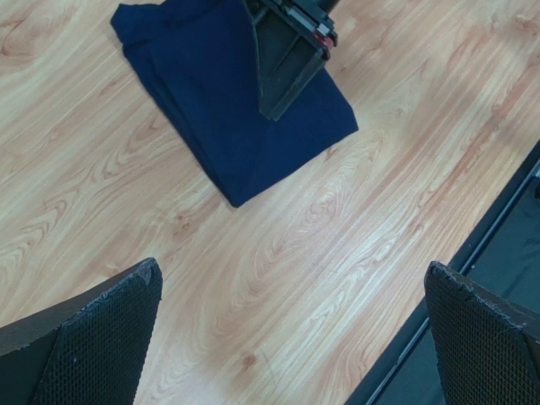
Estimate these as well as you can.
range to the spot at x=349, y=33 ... 59.3 centimeters
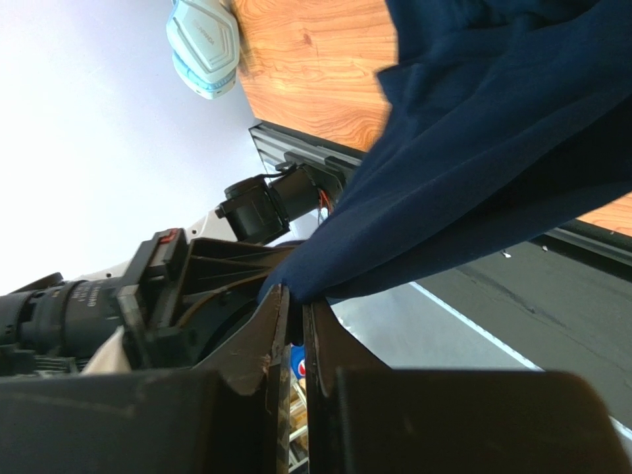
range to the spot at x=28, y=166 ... 72.1 centimeters
